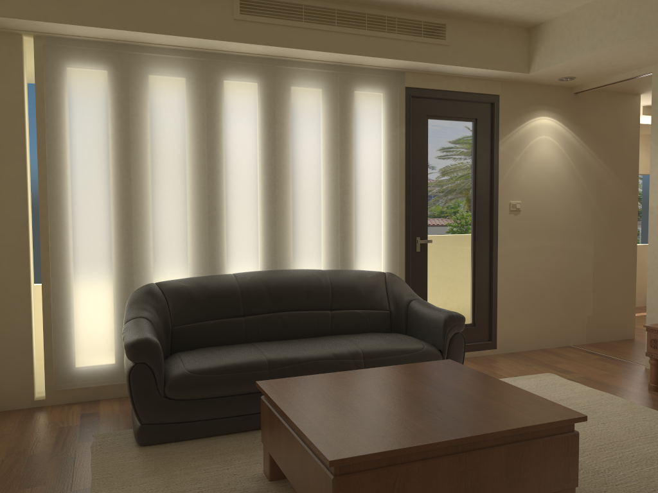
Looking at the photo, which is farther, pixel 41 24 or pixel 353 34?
pixel 353 34

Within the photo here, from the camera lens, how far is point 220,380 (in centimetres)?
343

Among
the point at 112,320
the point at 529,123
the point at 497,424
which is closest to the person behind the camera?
the point at 497,424

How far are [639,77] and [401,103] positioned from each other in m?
2.14

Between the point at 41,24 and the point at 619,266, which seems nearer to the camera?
the point at 41,24

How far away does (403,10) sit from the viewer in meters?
4.61

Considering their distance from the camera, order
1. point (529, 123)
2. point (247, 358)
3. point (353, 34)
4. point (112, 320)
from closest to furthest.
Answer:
1. point (247, 358)
2. point (112, 320)
3. point (353, 34)
4. point (529, 123)

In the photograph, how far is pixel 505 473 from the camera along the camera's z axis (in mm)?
2314

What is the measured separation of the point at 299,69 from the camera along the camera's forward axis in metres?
4.60

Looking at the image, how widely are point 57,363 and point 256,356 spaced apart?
155cm

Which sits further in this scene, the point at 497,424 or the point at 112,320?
the point at 112,320

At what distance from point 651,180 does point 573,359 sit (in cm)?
174

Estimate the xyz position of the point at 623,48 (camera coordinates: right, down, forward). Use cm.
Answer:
(224, -151, 433)

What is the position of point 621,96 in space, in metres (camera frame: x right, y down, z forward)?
(3.03, -1.56, 5.91)

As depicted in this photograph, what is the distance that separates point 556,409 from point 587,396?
1.93 m

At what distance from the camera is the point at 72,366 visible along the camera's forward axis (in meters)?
4.09

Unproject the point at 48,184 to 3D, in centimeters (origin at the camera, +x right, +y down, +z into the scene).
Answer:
(-196, -43, 398)

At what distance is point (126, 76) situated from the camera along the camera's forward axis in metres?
4.13

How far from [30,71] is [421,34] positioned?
11.1 feet

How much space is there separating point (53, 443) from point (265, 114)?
2735 millimetres

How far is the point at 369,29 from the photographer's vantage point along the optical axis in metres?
4.74

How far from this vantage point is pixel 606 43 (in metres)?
4.31

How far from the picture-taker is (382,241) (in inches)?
195
